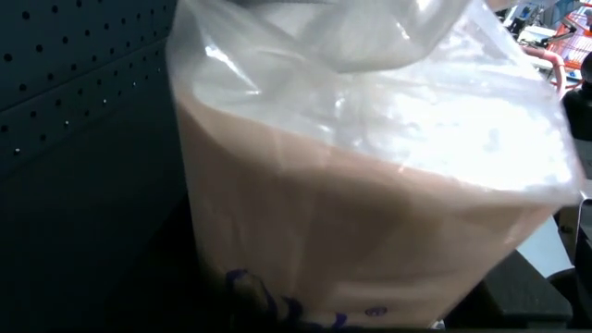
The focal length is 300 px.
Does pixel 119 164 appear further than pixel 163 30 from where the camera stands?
No

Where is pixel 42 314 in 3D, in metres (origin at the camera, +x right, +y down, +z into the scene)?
(-0.159, 0.088, 0.191)

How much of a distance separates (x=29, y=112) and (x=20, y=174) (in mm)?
53

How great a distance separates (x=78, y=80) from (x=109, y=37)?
57 millimetres

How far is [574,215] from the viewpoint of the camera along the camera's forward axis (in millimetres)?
422

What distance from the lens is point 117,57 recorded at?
330 millimetres

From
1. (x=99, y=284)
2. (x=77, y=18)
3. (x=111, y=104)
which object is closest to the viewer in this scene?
(x=99, y=284)

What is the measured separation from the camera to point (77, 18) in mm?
272

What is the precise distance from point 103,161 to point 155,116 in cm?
9.0

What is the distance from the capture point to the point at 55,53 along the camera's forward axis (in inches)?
10.30

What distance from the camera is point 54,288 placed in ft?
0.67

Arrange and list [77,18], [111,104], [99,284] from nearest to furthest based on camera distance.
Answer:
[99,284] < [77,18] < [111,104]

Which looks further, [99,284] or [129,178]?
[129,178]

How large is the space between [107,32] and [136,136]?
0.349 feet

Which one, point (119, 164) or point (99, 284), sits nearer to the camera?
point (99, 284)

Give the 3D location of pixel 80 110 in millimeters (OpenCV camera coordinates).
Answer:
(-216, -62, 304)

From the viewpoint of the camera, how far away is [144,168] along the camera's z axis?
0.30 meters

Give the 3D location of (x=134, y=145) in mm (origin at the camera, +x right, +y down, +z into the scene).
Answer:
(-168, -28, 318)

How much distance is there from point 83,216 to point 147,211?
0.05 metres

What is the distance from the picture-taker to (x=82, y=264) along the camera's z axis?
0.22 meters

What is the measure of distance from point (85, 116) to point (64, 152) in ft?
0.15

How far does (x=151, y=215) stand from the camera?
0.869ft

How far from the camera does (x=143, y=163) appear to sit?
0.30 m
